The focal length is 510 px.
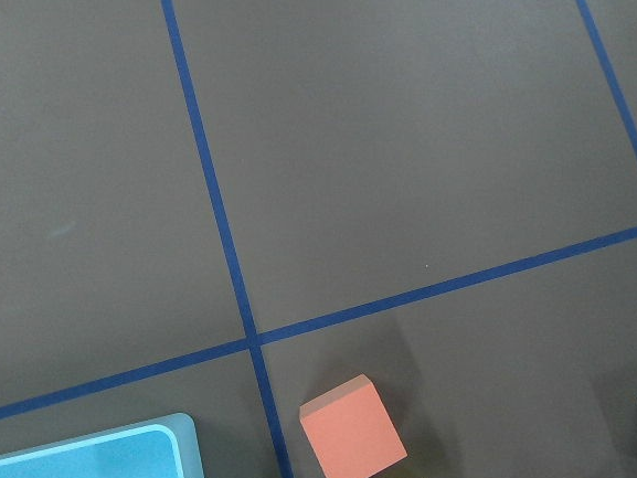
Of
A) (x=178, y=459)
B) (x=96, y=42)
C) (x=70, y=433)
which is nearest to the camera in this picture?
(x=178, y=459)

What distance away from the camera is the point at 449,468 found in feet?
1.473

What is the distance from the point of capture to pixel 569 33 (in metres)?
0.514

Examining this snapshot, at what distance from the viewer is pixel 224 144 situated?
0.481 metres

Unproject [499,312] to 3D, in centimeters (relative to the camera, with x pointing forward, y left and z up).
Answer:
(47.0, -16.4, -6.7)

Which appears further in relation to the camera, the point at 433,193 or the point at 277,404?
the point at 433,193

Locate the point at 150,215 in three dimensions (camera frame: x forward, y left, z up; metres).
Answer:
(0.469, 0.155, 0.021)

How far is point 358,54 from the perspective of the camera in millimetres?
500

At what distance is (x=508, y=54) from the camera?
50.7 centimetres

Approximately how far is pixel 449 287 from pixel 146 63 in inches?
14.09

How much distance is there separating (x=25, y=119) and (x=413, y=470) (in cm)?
47.7

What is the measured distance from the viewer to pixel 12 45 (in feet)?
1.593

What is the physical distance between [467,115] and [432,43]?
8.1 cm

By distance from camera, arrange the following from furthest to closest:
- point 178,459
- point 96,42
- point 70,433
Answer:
point 96,42, point 70,433, point 178,459

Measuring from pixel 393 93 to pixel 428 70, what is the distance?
43mm

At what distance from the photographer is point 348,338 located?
461 mm

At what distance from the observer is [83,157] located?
47.3 cm

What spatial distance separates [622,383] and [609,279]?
0.305ft

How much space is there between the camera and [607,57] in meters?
0.512

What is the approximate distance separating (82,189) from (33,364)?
6.36 inches

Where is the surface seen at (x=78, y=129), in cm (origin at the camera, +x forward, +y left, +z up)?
(47.7, 22.6, 10.3)

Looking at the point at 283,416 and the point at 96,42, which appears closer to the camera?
the point at 283,416
